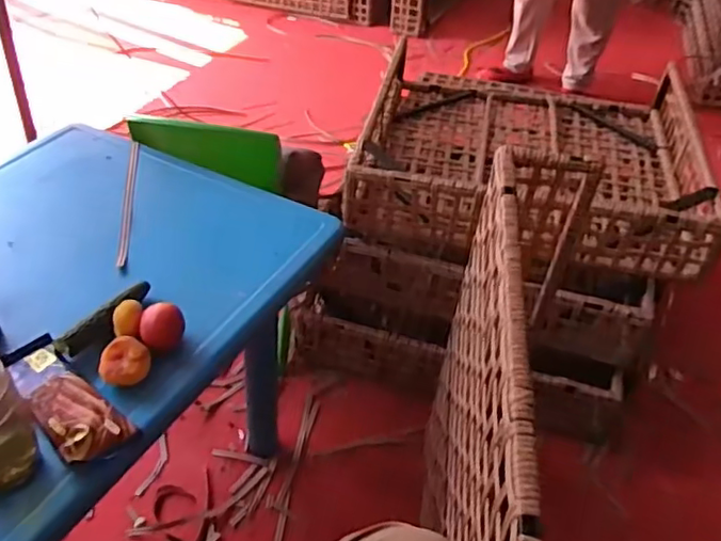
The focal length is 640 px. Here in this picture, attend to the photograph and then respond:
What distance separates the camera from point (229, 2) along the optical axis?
106.91 inches

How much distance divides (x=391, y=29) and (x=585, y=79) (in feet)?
2.551

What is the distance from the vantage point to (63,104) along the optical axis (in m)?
1.815

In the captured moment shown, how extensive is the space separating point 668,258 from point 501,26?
6.105 feet

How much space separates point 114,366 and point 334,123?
1489 mm

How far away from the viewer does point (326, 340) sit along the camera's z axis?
1300 millimetres

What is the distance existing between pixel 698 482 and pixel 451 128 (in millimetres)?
870

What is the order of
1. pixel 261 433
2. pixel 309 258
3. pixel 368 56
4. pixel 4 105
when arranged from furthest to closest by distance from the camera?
pixel 368 56 > pixel 4 105 > pixel 261 433 > pixel 309 258

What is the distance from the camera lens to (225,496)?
3.618ft

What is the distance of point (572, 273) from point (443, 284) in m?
0.340

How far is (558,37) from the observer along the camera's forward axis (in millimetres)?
2154

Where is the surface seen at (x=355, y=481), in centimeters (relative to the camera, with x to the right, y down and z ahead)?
(-1.1, 38.4, 117.2)

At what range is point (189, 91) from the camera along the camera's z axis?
6.800 feet

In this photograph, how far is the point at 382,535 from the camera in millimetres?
641

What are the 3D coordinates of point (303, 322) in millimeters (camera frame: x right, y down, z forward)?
(-118, 106, 1300)

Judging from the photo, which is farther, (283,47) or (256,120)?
(283,47)

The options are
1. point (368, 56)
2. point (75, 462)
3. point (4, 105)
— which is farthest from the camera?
point (368, 56)

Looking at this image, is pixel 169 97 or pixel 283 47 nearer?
pixel 169 97

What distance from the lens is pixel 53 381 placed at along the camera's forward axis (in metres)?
0.661

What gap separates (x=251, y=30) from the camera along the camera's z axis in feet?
8.349

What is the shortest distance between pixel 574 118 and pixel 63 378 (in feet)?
4.368

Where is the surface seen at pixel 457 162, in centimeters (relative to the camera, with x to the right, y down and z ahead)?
(20.4, -23.2, 141.7)

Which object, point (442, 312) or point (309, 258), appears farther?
point (442, 312)
